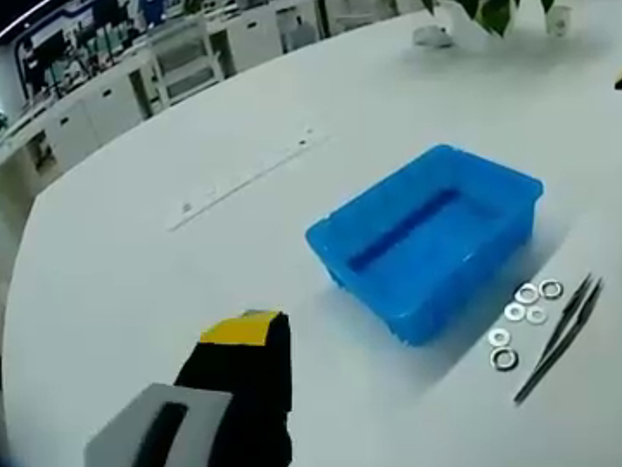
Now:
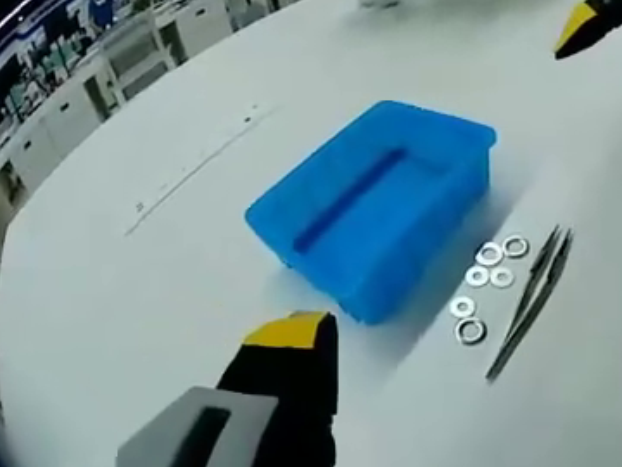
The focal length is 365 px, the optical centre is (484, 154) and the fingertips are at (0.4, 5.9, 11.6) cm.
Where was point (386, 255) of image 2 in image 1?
[440, 285]
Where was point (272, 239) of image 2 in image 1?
[328, 259]
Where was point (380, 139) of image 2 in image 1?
[436, 179]
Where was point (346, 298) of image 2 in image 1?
[395, 320]
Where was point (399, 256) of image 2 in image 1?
[449, 287]
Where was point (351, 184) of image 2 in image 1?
[406, 216]
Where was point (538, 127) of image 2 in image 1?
[580, 179]
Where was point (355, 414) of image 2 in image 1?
[388, 424]
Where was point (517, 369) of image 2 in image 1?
[543, 396]
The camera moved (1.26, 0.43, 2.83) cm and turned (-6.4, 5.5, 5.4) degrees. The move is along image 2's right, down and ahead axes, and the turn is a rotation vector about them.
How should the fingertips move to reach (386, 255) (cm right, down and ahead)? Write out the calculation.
Match in image 1: (440, 285)
Lens distortion: too large to triangulate
Depth by eye ~ 19.5 cm
Right of the camera ~ -5.5 cm
Down from the camera ~ 5.7 cm
Offset = (right, down, depth) - fingertips = (-5.5, 5.7, 19.5) - (0.4, 5.9, 11.6) = (-5.9, -0.2, 7.9) cm
Between the fingers? no
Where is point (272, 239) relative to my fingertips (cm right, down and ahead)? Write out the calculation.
Match in image 1: (328, 259)
Lens distortion: too large to triangulate
Depth by eye ~ 20.2 cm
Right of the camera ~ -13.7 cm
Down from the camera ~ 5.5 cm
Offset = (right, down, depth) - fingertips = (-13.7, 5.5, 20.2) - (0.4, 5.9, 11.6) = (-14.1, -0.4, 8.6) cm
Between the fingers? no
